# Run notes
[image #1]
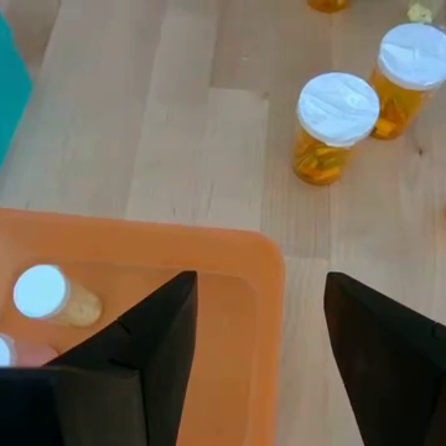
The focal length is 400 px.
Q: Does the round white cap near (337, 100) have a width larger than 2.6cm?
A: yes
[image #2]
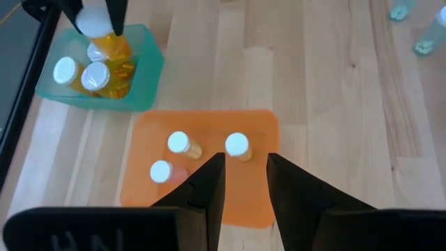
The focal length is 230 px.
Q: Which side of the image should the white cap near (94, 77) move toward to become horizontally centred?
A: right
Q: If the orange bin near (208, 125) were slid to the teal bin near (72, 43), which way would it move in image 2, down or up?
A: up
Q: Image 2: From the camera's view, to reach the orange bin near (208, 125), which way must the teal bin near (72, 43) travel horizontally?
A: right
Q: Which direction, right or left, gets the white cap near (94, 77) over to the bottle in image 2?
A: right
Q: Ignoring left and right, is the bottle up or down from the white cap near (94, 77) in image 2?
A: down
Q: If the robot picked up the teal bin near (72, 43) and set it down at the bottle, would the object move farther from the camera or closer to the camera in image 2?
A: closer
